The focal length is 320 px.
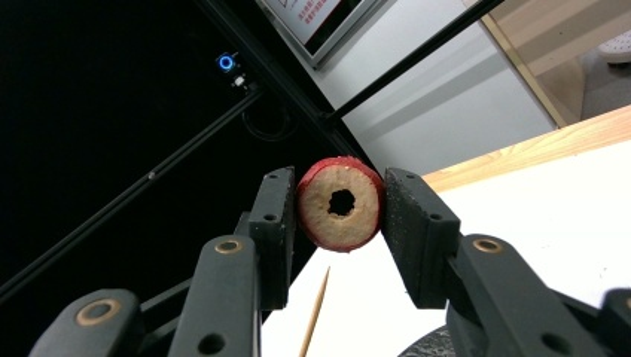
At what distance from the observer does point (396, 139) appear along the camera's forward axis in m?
1.765

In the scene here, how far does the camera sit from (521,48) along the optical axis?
4.111 ft

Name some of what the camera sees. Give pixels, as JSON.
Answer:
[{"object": "cored fruit slice", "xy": [340, 203]}]

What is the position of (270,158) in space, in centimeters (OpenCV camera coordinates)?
(-21.2, -9.4, 154.0)

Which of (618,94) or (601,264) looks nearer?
(601,264)

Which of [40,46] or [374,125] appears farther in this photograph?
[374,125]

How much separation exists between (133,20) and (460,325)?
161.7cm

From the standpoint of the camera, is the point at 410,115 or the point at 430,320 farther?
the point at 410,115

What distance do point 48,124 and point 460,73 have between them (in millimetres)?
1596

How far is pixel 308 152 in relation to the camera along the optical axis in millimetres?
1665

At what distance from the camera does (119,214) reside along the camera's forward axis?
3.732 ft

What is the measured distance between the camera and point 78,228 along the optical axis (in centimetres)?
104.6

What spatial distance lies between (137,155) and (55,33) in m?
0.508

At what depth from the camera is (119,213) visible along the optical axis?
3.709 ft

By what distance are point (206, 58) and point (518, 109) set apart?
1.381m

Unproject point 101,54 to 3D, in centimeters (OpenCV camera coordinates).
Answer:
(-81.1, -47.3, 122.2)

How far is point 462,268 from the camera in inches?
2.63

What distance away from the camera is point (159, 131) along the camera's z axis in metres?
1.286
